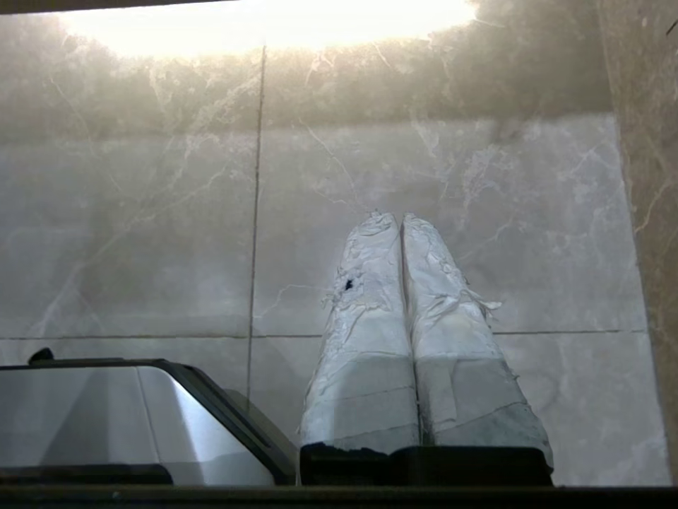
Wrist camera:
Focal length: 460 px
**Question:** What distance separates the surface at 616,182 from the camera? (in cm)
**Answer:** 65.0 centimetres.

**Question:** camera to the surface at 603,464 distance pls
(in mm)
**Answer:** 571 millimetres.

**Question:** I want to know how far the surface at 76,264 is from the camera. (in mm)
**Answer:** 715 millimetres.

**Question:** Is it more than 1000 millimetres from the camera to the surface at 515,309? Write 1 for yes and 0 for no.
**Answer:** 0

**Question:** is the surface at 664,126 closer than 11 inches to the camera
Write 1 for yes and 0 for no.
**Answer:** 0

